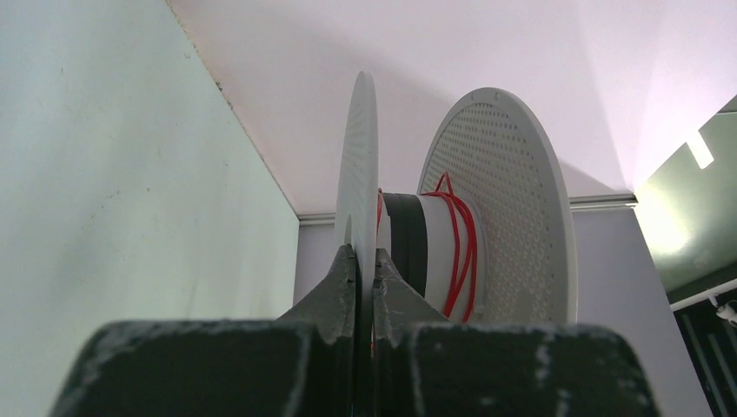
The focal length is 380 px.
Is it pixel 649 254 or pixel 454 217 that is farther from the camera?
pixel 649 254

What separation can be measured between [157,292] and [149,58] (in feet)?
0.926

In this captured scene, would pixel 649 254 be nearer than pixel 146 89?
No

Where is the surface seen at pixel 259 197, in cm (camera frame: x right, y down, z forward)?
(-23.3, -2.3, 77.9)

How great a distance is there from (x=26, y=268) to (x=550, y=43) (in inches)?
27.49

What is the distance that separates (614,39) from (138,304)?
29.77 inches

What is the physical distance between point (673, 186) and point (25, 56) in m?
2.142

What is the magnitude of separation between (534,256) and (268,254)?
2.407ft

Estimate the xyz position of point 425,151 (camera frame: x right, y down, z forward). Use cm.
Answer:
(12.1, -12.8, 83.6)

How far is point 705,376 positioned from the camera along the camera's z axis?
2.082m

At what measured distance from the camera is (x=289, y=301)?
37.06 inches

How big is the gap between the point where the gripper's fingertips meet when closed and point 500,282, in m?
0.058

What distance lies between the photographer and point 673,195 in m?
1.713

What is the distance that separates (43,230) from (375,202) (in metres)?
0.331

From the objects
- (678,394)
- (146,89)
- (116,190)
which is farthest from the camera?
(678,394)

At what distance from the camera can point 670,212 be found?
1.781 metres

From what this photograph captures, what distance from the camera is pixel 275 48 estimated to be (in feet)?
1.931

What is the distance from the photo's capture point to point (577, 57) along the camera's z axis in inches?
24.03

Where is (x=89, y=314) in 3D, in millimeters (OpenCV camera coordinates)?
(-261, 97, 342)

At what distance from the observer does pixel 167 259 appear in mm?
463

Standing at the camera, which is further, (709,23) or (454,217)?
(709,23)

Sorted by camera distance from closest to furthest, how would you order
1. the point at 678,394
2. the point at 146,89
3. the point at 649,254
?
the point at 146,89, the point at 678,394, the point at 649,254

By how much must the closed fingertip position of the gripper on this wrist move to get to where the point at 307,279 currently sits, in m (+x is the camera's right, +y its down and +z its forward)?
(-0.174, 0.175, 0.879)

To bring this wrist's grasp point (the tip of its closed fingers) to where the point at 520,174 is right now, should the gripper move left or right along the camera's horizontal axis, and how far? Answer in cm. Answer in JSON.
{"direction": "right", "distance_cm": 6.0}

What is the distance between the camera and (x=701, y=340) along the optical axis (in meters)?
2.114

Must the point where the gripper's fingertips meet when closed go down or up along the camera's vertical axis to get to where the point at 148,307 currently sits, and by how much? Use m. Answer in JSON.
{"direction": "down", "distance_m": 0.093}

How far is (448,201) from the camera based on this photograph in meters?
0.192
